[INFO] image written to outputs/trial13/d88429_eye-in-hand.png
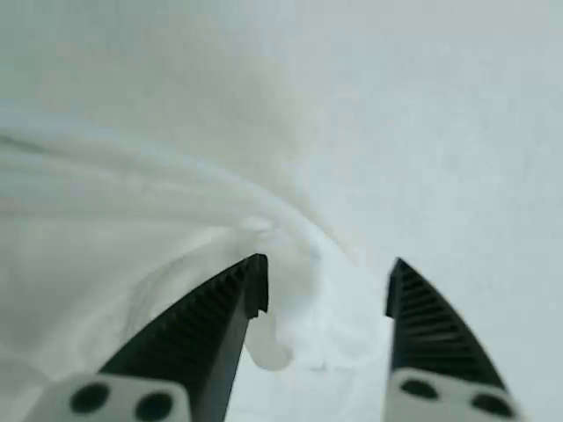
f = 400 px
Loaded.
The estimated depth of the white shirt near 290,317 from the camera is 18.2 cm.
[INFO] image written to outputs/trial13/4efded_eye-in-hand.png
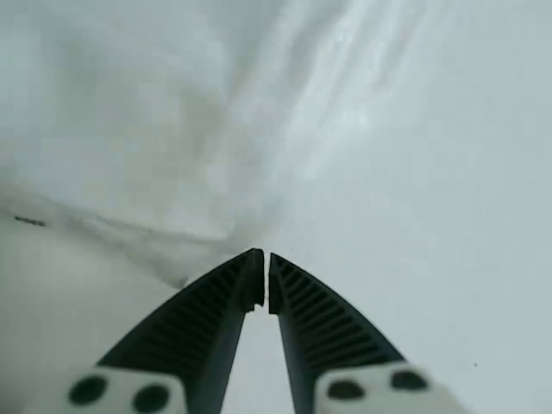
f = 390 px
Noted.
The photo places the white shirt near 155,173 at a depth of 13.1 cm.
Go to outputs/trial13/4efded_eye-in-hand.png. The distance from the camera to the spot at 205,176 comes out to 13.2 cm.
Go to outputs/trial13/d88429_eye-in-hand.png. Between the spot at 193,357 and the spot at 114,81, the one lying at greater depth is the spot at 114,81.
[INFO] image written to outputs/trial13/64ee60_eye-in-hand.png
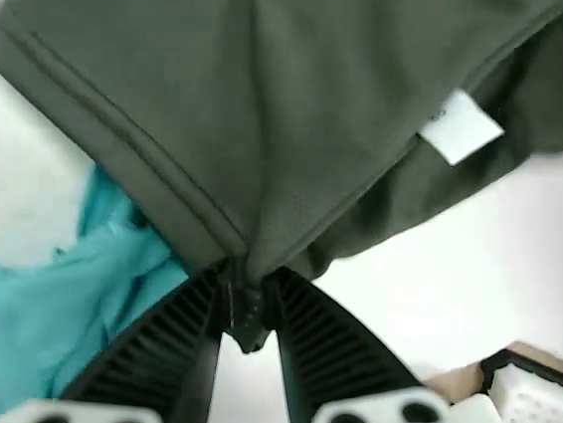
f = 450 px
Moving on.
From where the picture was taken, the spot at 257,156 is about 17.8 cm away.
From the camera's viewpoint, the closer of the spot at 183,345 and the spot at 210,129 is the spot at 183,345.
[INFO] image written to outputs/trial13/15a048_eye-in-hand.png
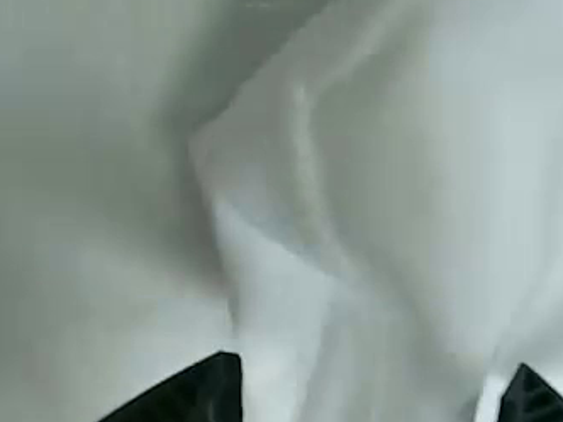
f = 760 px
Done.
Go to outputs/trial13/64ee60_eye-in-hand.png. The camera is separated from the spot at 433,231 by 21.3 cm.
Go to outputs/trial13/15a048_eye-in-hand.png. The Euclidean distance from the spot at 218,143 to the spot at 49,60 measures 3.0 cm.
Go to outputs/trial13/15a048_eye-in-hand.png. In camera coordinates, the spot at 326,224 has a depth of 12.8 cm.
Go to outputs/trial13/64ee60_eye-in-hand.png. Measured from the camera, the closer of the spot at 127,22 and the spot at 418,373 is the spot at 127,22.
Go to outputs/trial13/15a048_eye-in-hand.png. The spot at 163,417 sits 11.4 cm from the camera.
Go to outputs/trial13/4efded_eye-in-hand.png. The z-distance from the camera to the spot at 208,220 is 13.5 cm.
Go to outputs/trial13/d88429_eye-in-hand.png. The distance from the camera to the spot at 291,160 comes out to 18.7 cm.
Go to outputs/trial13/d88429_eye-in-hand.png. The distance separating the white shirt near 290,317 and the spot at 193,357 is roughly 10.5 cm.
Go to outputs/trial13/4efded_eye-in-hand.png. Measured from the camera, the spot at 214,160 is 13.1 cm away.
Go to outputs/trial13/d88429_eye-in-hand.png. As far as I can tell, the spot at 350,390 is 20.1 cm from the camera.
